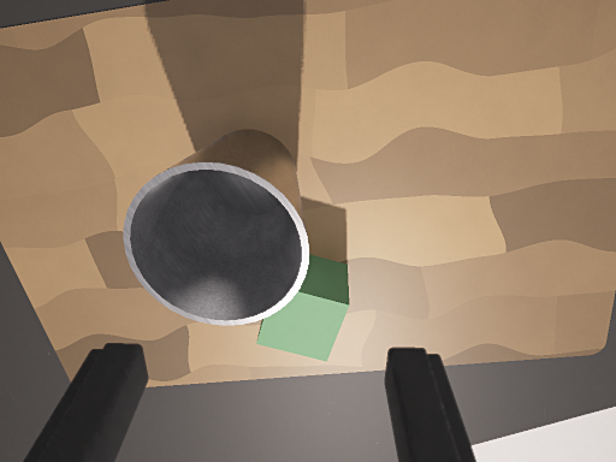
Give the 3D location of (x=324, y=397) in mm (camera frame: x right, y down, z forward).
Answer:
(13, 131, 369)

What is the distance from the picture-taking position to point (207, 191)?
0.281 metres

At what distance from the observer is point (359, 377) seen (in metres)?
0.358

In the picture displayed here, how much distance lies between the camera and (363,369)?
0.353 m

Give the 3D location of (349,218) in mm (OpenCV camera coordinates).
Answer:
(26, -8, 296)

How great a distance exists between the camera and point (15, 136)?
282 mm

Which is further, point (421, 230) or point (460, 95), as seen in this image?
point (421, 230)

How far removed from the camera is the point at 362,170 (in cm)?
28.1

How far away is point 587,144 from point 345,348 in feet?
0.670

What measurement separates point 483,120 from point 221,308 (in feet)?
0.578

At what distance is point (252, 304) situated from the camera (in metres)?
0.224

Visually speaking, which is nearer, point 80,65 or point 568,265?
point 80,65

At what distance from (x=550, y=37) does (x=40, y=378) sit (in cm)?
42.5

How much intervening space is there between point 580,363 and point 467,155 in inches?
7.41

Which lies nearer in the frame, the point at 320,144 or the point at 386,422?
the point at 320,144

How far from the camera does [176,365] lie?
0.360 m

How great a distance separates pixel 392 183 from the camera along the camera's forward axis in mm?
284
